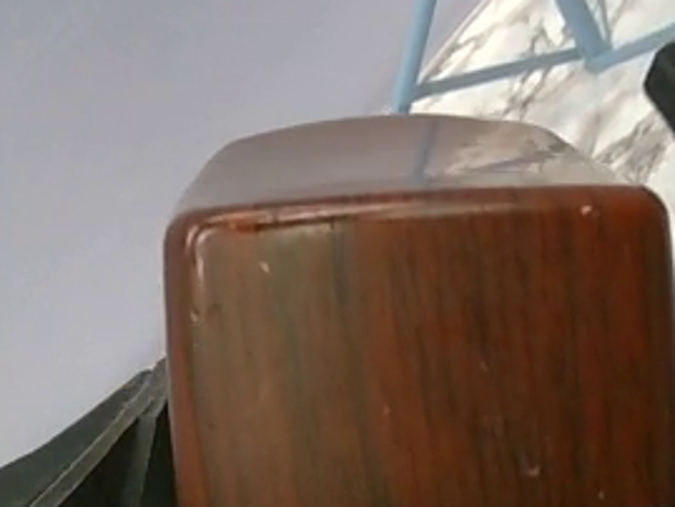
depth from camera for the spot at pixel [141, 427]
1) 12.1cm
2) 6.1cm
-> 1
What distance separates the spot at pixel [274, 234] from the camera?
1) 5.5cm
2) 10.1cm
3) 1.7cm
4) 3.1cm
-> 2
Would the spot at pixel [410, 197] be more than 20cm from the camera in this shot?
1) No
2) Yes
-> 1
does the spot at pixel [387, 176] sit further than 6.2cm away from the lens
1) No
2) Yes
-> 2
Report the depth value at the spot at pixel [317, 332].
1) 10.0cm
2) 20.4cm
3) 41.8cm
4) 4.9cm
-> 1
If you measured straight from the spot at pixel [141, 427] to the spot at pixel [317, 332] with a ruler, what would you get?
-> 3.2cm
